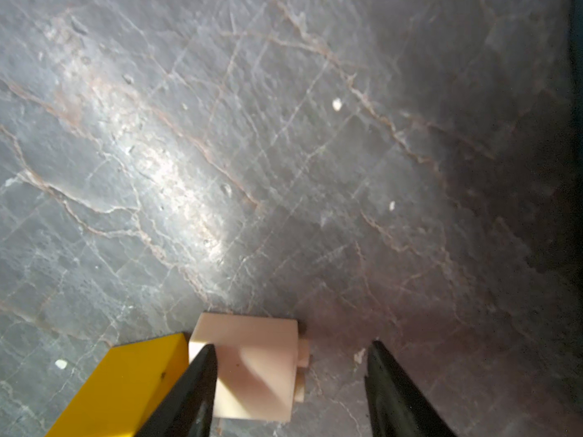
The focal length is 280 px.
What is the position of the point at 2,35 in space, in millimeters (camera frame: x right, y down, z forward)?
(-88, -52, 80)

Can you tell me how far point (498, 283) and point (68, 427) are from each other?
0.503ft

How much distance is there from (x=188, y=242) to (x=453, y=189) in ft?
0.316

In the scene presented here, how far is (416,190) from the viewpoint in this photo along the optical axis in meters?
0.098

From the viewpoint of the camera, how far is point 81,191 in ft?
0.315

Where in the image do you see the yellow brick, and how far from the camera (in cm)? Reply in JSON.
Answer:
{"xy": [128, 390], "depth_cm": 9.4}

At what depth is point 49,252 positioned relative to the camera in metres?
0.103

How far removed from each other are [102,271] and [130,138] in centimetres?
5.0

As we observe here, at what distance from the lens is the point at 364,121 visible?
0.090m

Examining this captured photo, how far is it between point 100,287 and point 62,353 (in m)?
0.036

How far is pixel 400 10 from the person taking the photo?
0.080 meters

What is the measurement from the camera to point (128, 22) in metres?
0.080

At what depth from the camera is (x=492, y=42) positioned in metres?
0.083

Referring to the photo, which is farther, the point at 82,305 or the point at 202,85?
the point at 82,305

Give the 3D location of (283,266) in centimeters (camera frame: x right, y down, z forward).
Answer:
(-0.3, 1.7, 10.6)

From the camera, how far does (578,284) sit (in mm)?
111

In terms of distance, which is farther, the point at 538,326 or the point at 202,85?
the point at 538,326

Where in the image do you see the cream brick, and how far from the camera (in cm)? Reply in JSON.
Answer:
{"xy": [257, 369], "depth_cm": 10.2}
